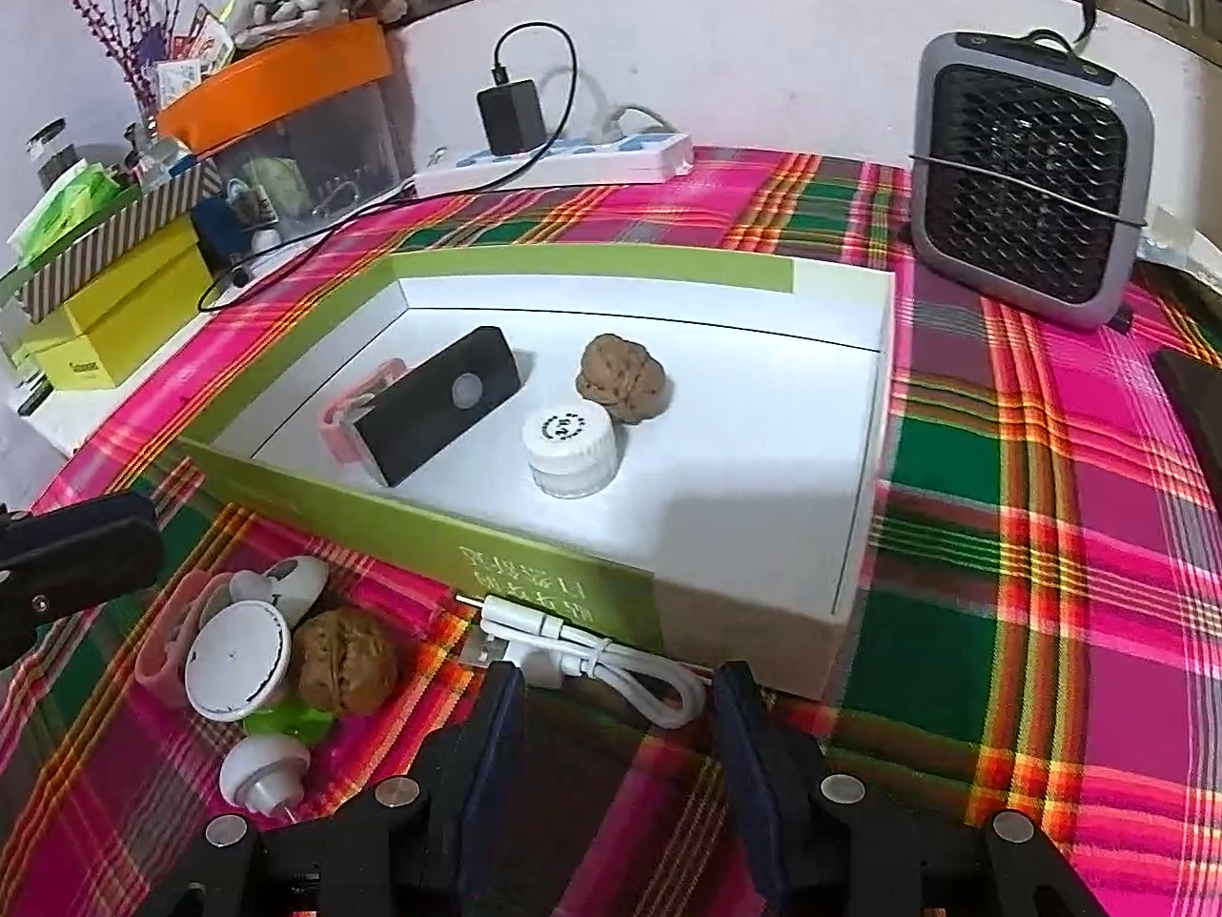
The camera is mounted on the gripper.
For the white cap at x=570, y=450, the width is 2.7 cm.
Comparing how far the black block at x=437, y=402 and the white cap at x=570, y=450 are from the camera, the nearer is the white cap.
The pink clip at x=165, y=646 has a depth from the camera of 14.6 cm.
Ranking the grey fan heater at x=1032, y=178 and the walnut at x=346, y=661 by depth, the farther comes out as the grey fan heater.
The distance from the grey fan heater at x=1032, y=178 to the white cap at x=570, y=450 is 23.7 cm.
